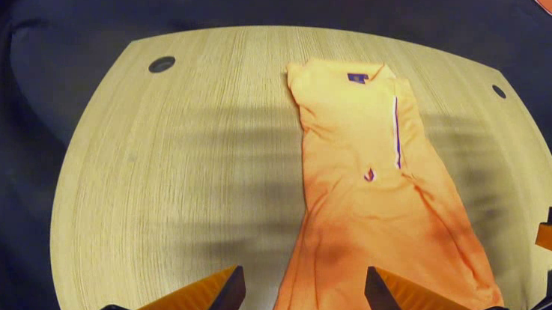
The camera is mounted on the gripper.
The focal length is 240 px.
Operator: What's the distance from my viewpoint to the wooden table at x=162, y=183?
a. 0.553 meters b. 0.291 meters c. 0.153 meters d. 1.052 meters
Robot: b
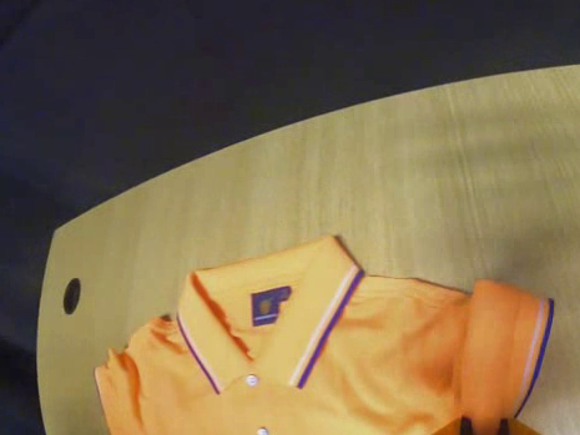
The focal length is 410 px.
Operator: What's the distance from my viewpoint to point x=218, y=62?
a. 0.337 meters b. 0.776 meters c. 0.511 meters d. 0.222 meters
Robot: a
